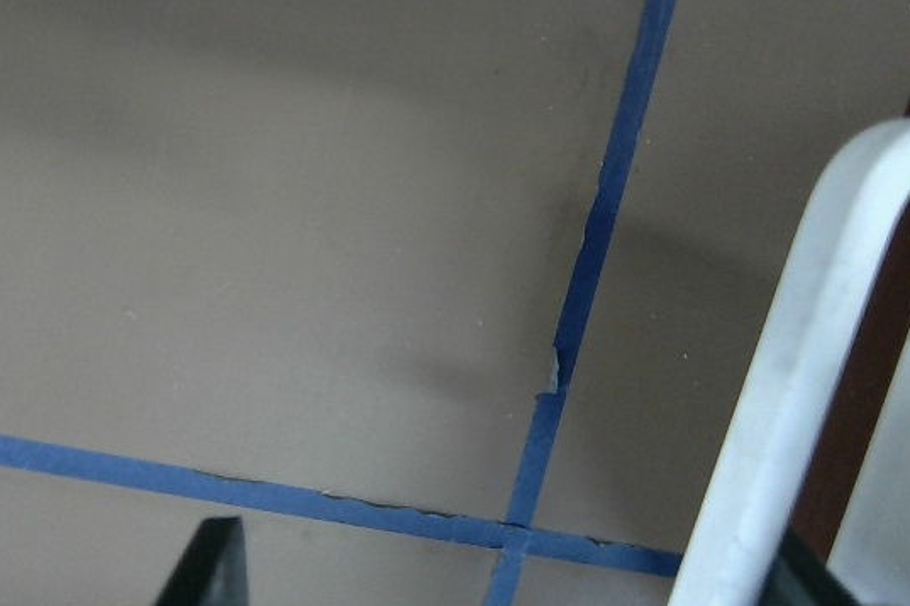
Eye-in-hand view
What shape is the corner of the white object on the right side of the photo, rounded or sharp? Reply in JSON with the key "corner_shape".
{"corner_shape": "rounded"}

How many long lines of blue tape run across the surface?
Two lines

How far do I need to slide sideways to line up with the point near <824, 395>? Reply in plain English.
Should be 0.061 meters right.

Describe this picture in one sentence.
A close view looks down on a plain grey-brown surface marked with crossing strips of blue tape, with part of a white, round-cornered object on the right and a blurry dark shape at the bottom left.

